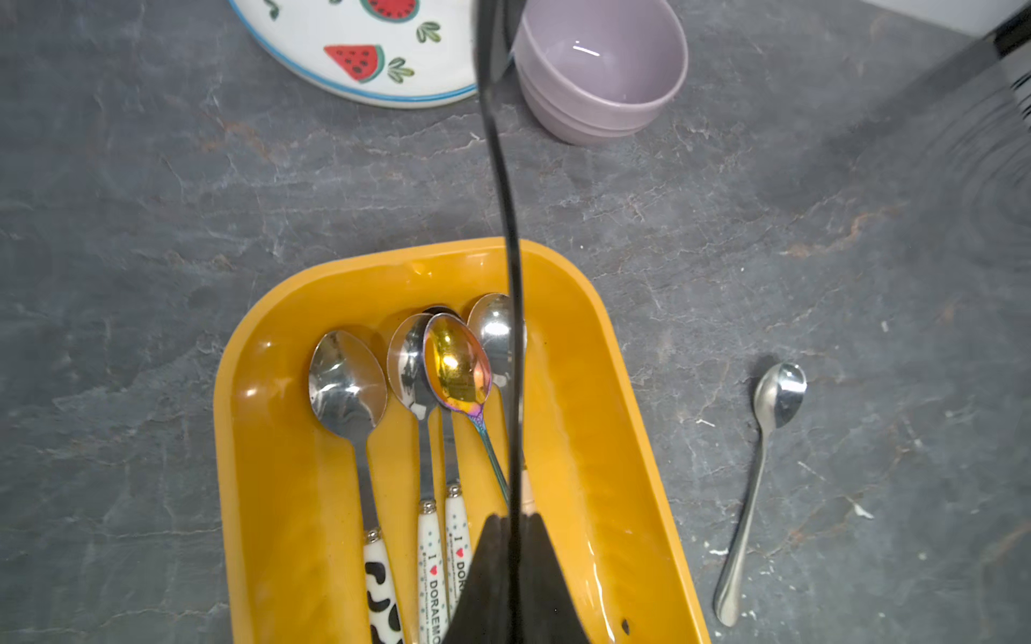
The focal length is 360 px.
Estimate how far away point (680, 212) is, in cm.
28.9
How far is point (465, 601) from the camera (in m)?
0.065
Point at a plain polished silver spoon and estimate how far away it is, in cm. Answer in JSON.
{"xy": [782, 385], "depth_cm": 25.7}
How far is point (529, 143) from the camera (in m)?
0.272
